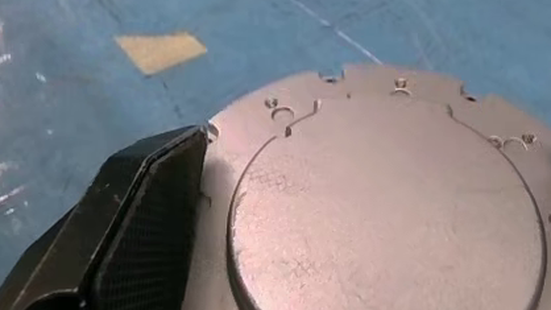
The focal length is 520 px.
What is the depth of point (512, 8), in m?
0.21
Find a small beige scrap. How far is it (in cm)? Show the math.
Location: (154, 54)
Edge pixels: (128, 55), (205, 50)
Size in pixels = sqrt((205 - 128)**2 + (55 - 50)**2) = 77 px
Physical size ~ 2.8 cm
Depth = focal length * physical size / size in pixels = 520 * 2.8 / 77 = 18.9 cm
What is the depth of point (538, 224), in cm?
8.5
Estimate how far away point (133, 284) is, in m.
0.07
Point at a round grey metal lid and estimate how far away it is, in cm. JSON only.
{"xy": [386, 247], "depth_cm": 8.2}
